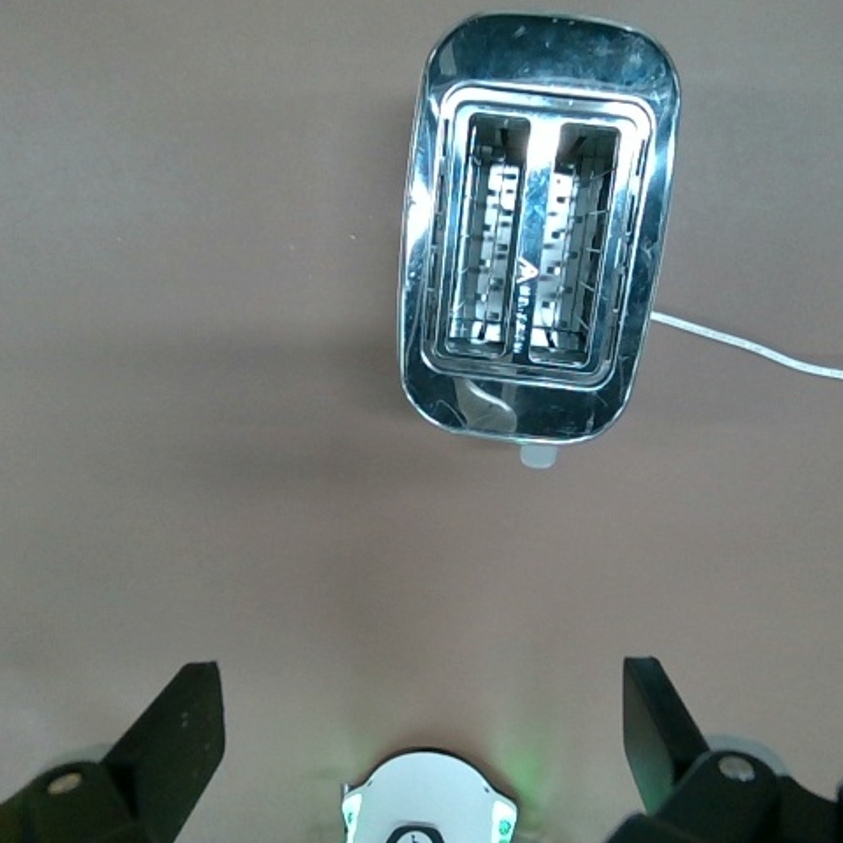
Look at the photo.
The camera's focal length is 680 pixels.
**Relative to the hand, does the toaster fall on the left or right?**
Right

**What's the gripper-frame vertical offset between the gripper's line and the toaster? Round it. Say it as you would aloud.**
Fifteen centimetres up

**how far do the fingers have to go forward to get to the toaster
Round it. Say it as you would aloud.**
Twenty-six centimetres

